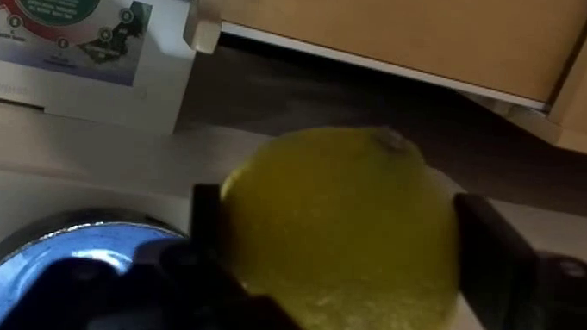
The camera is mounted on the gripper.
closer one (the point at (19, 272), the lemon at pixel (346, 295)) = the lemon at pixel (346, 295)
